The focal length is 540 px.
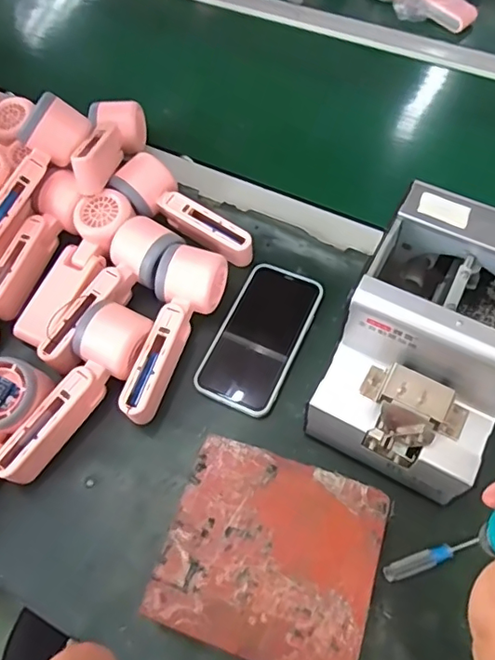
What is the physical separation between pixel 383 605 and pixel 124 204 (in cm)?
40.8

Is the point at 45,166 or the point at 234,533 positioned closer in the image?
the point at 234,533

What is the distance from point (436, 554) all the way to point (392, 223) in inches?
9.79

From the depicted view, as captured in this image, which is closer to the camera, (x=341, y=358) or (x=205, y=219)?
(x=341, y=358)

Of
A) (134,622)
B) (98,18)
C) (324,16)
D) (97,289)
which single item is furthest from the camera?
(98,18)

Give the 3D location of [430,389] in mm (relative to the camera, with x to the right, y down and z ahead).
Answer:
(125, 40, 370)

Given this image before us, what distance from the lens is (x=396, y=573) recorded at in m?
0.411

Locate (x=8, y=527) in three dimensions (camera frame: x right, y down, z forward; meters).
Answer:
(-0.190, 0.156, 0.444)

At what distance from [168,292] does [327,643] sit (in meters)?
0.298

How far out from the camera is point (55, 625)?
0.416 m

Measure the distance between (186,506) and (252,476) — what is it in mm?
53

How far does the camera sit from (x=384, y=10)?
0.787 m

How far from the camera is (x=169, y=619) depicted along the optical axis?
37.6 cm

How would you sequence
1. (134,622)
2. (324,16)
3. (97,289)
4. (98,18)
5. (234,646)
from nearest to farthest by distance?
(234,646), (134,622), (97,289), (324,16), (98,18)

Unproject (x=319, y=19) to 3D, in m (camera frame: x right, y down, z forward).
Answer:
(0.104, -0.450, 0.746)

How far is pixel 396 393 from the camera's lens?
37.4 cm

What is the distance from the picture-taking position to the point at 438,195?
0.396 meters

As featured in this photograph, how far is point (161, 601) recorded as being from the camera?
0.380m

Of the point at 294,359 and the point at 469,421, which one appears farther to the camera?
the point at 294,359

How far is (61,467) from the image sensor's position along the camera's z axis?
0.467m

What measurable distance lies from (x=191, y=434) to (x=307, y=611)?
164mm

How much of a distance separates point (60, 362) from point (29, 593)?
17.8 centimetres

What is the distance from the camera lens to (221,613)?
37.4cm
